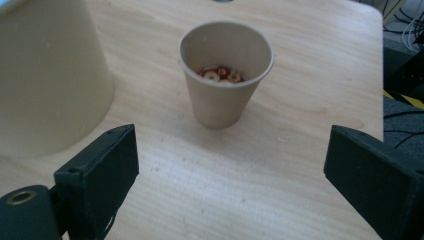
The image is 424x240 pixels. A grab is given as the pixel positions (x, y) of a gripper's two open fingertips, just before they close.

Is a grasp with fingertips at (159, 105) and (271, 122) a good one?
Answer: No

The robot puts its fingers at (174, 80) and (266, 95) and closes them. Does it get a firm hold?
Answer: Yes

